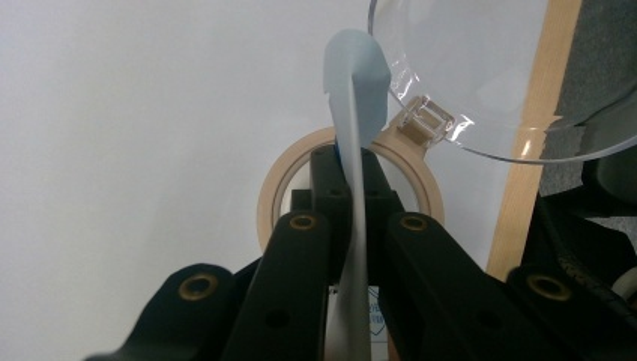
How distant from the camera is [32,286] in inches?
8.54

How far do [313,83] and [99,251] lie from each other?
0.623 ft

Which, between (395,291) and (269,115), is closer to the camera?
(395,291)

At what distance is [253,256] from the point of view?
0.227 metres

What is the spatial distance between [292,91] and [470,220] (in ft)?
0.528

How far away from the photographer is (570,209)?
0.455 meters

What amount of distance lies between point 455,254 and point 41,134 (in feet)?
0.912

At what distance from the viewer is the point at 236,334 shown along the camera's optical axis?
4.9 cm

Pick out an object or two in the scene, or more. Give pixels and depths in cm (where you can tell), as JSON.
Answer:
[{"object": "clear bowl", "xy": [481, 74]}, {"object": "tape roll", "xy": [280, 197], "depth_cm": 13.9}, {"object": "table", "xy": [134, 151], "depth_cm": 22.9}, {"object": "thin pale-blue packet", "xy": [353, 113]}]

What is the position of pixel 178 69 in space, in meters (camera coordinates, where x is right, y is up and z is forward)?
(-0.102, 0.081, 0.236)

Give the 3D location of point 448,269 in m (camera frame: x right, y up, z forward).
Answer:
(0.025, -0.017, 0.063)

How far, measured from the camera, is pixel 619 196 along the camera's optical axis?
0.929ft

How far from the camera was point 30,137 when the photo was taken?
0.226m

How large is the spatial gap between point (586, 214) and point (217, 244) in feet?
1.612

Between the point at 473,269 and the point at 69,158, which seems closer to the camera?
the point at 473,269

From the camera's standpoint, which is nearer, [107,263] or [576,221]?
[107,263]

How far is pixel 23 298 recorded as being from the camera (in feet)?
0.709

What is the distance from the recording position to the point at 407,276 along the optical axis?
0.217 feet
